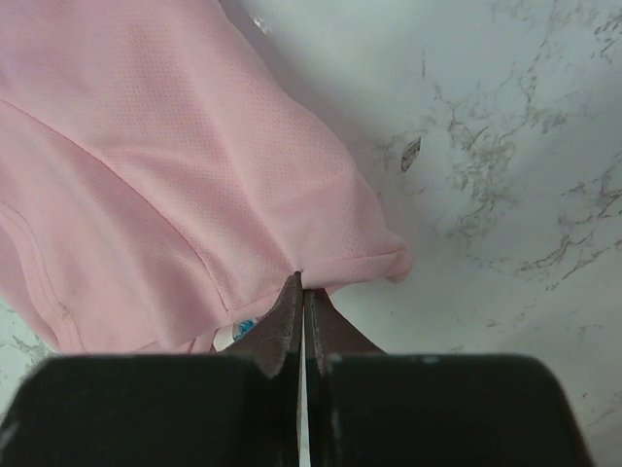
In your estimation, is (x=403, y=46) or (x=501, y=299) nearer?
(x=403, y=46)

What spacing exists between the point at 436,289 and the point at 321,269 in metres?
0.057

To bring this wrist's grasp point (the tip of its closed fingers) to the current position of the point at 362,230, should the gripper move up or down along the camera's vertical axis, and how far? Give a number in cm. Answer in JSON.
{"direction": "up", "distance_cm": 2.2}

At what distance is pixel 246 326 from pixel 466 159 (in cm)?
12.4

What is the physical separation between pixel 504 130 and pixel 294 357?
0.117 m

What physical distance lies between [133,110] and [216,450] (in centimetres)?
16.5

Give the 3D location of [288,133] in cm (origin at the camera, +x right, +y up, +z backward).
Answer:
(-0.8, 3.7, -14.1)

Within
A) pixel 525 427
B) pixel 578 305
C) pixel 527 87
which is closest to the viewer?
pixel 525 427

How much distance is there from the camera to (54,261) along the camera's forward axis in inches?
7.74

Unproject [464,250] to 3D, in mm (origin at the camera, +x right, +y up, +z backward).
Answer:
(65, -7, -159)

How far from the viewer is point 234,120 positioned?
5.85 inches

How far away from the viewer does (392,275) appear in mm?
158

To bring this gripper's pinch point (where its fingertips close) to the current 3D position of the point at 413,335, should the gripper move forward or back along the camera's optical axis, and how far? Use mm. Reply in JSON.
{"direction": "forward", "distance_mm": 28}

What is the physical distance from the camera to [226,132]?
0.503 feet

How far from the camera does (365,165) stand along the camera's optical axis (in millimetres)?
156

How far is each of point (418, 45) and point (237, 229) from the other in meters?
0.101

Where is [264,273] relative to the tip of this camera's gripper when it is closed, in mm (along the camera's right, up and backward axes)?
(-17, 4, -14)

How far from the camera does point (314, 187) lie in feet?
0.482

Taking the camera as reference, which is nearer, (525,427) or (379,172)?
(525,427)

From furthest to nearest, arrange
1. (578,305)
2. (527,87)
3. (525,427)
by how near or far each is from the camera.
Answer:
(578,305) → (527,87) → (525,427)

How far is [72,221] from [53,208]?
0.012 metres

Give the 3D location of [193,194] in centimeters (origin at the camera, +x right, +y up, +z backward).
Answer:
(-5.1, 1.8, -16.7)

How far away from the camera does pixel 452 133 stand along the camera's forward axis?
145 millimetres

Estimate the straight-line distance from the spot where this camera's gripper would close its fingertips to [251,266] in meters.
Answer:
0.029

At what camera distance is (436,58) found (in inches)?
5.42

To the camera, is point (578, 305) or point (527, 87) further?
point (578, 305)

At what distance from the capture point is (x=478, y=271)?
6.30 inches
